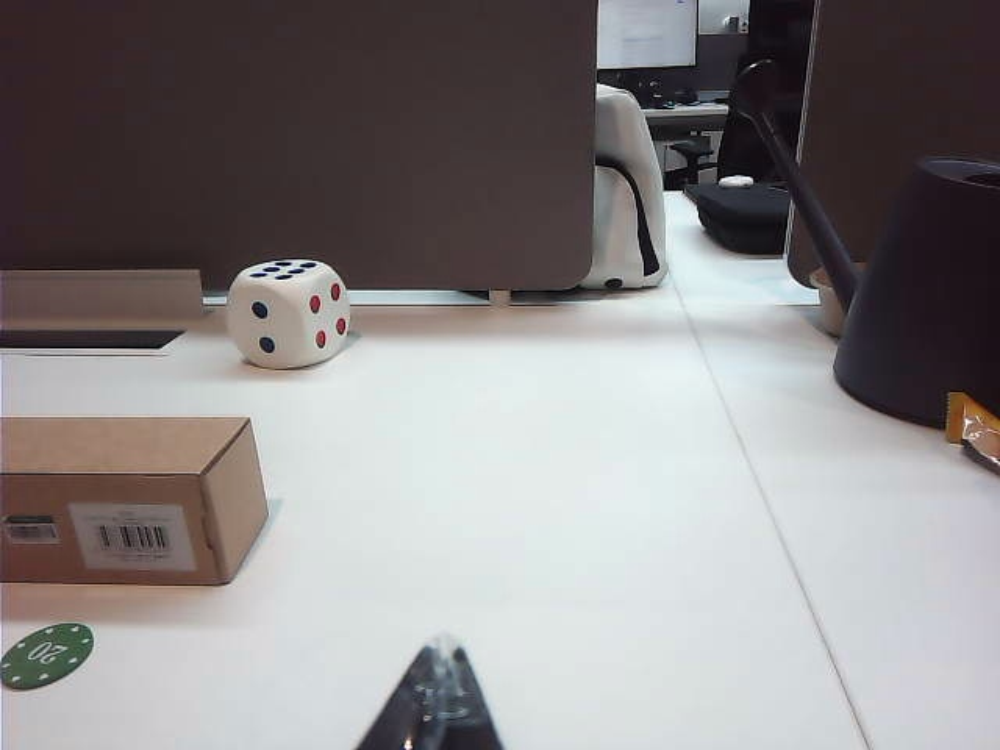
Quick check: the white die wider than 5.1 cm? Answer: Yep.
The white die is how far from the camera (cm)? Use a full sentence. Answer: The white die appears at a camera distance of 60.6 cm.
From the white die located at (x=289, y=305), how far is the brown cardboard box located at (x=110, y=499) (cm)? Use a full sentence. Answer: The 3D distance between the white die located at (x=289, y=305) and the brown cardboard box located at (x=110, y=499) comes to 27.8 cm.
